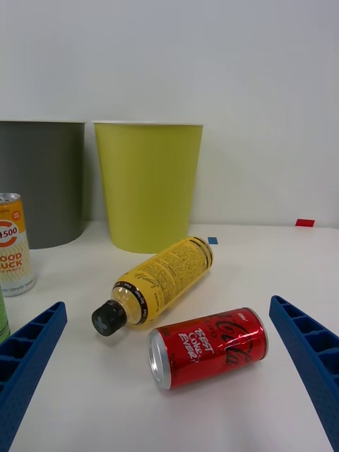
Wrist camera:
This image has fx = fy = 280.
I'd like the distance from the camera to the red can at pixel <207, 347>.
about 24.0 centimeters
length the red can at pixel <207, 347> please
about 11.7 centimeters
